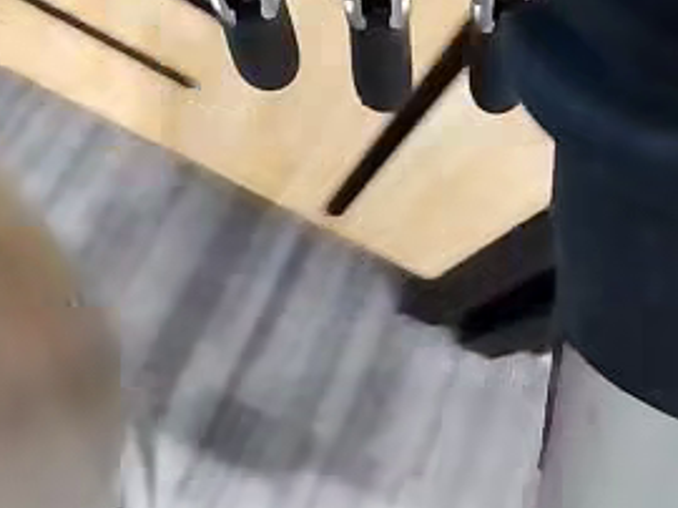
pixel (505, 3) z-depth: 16.0 centimeters
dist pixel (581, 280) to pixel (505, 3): 9.5 centimeters
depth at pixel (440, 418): 78.0 centimeters
